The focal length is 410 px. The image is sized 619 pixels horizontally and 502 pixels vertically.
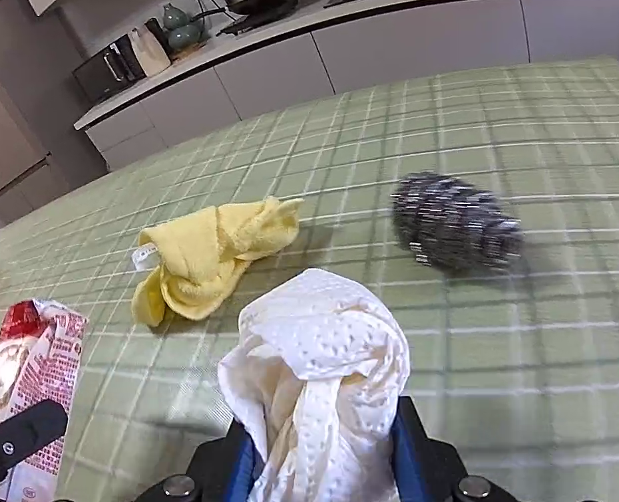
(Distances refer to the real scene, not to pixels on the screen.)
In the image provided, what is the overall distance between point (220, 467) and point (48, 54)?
260.1 cm

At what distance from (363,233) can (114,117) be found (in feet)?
6.46

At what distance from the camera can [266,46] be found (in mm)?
1454

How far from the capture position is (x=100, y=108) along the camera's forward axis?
1807mm

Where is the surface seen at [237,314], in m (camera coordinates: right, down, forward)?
(-0.045, 0.039, 0.248)

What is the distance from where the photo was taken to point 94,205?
1.690ft

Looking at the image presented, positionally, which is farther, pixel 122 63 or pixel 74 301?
pixel 122 63

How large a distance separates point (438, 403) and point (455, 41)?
1454mm

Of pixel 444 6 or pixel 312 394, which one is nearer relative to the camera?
pixel 312 394

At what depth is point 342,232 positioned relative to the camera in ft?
0.88

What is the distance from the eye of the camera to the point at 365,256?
24.5 centimetres

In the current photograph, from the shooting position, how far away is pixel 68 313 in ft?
0.57

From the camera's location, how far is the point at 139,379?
0.788 feet

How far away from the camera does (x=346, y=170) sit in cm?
32.4

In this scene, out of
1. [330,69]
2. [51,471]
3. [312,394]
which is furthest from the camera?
[330,69]

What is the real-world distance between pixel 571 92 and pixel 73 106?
241.8 centimetres

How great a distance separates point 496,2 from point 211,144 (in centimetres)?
124.2

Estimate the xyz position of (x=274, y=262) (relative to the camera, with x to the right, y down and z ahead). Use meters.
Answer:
(-0.023, 0.007, 0.271)

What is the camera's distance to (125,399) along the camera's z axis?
23.2 centimetres

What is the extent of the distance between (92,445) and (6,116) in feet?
7.19

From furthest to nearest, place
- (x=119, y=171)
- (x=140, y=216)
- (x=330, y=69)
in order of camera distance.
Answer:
(x=330, y=69) → (x=119, y=171) → (x=140, y=216)

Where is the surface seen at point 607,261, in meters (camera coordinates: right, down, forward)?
(0.159, 0.000, 0.177)

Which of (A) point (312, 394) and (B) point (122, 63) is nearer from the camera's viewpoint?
(A) point (312, 394)
